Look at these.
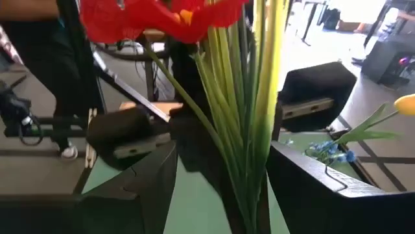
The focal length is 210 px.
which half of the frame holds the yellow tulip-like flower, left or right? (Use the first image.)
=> right
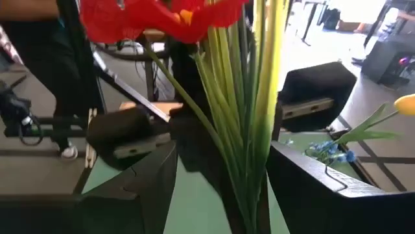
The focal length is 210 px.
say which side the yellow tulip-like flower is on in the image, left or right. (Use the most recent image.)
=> right
